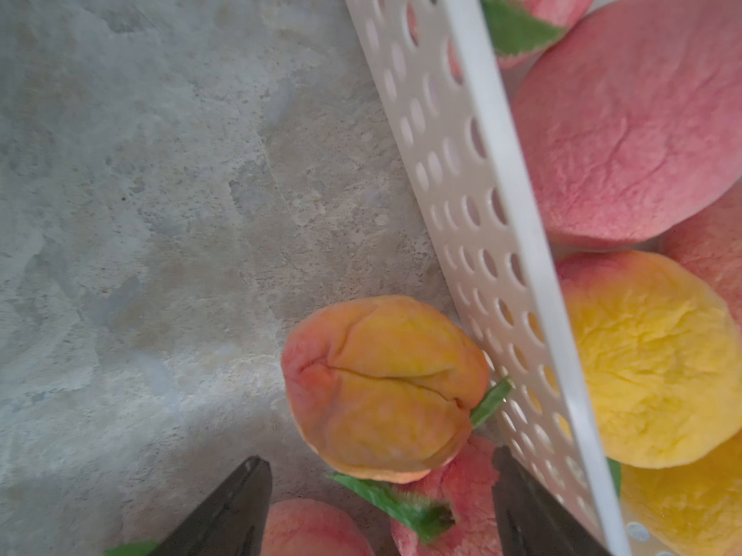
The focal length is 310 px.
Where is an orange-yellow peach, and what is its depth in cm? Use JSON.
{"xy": [385, 371], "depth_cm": 9.2}
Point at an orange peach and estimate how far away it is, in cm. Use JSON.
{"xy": [308, 527], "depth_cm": 11.7}
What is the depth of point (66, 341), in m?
0.12
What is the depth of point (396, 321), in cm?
9.8
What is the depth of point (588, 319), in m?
0.09
